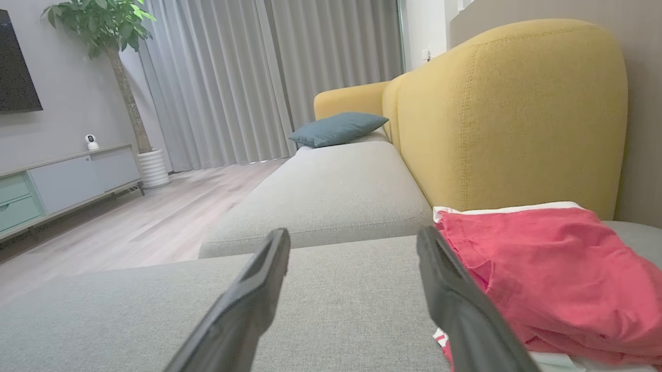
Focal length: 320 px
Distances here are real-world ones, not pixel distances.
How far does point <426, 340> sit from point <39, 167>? approx 278.3 centimetres
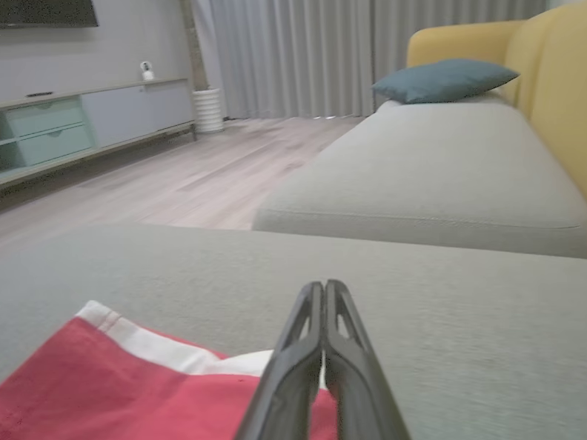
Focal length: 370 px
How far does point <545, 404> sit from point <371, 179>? approx 50.2 centimetres
